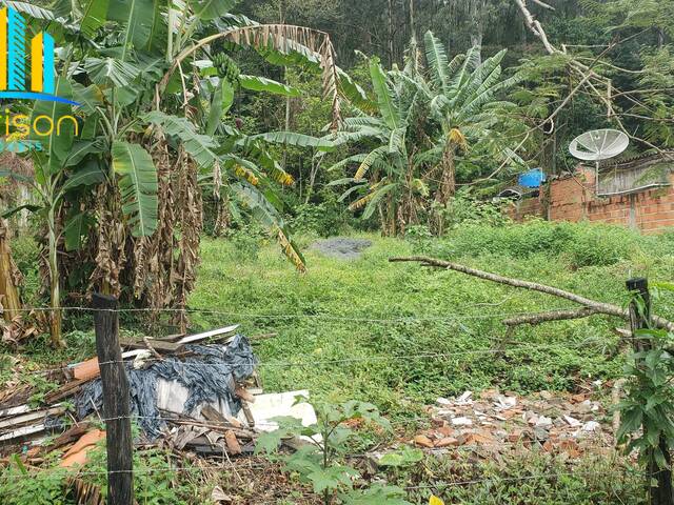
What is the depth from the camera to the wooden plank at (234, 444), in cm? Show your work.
Edges: (227, 430), (237, 454)
Actual size across the line of sight ~ 19.2 cm
Apparent size = sqrt((237 - 227)**2 + (454 - 430)**2) = 26 px
Focal length ~ 570 px
Depth = focal length * actual size / apparent size = 570 * 19.2 / 26 = 420.9 cm
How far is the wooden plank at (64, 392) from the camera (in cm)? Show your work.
Edges: (45, 402), (88, 379)
Actual size across the line of sight ~ 39.5 cm
Apparent size = sqrt((88 - 45)**2 + (402 - 379)**2) = 49 px
Depth = focal length * actual size / apparent size = 570 * 39.5 / 49 = 459.5 cm
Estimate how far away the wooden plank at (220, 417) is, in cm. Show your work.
Edges: (202, 408), (240, 427)
Actual size across the line of sight ~ 34.6 cm
Apparent size = sqrt((240 - 202)**2 + (427 - 408)**2) = 42 px
Depth = focal length * actual size / apparent size = 570 * 34.6 / 42 = 469.6 cm
